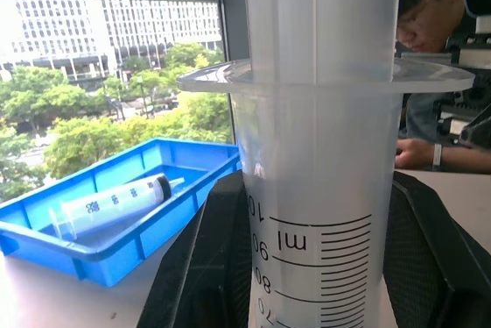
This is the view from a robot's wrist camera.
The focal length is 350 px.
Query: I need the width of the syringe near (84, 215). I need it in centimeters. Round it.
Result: 4 cm
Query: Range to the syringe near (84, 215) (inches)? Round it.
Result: 16 in
